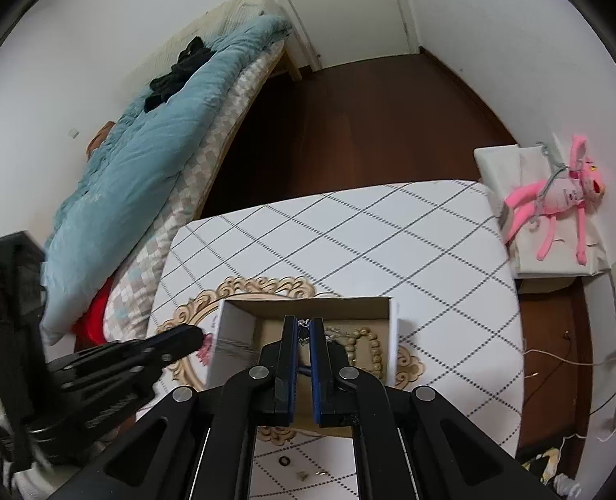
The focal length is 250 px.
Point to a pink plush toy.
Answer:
[561, 196]

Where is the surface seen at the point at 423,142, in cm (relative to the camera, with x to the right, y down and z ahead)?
(50.2, -47.1, 92.0)

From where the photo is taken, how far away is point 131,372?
97 millimetres

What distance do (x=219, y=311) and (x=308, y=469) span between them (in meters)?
0.20

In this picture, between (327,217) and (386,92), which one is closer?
(327,217)

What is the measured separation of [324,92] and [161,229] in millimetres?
1435

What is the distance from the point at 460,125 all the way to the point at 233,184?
46.12 inches

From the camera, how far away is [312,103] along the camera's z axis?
136.8cm

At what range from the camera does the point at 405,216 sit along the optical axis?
0.30m

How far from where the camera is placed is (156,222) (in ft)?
1.60

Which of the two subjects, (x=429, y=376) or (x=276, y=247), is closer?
(x=429, y=376)

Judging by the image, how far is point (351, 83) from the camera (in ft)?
4.49

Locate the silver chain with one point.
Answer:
[303, 330]

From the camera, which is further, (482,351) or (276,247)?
(276,247)

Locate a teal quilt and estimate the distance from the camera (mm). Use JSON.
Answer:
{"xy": [144, 168], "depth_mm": 439}

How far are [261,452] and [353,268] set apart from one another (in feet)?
0.82

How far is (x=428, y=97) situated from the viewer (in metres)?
1.06

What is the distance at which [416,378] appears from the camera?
0.21 meters

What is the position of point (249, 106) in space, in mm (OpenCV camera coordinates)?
(-233, -585, 863)

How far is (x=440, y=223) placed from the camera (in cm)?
27.5
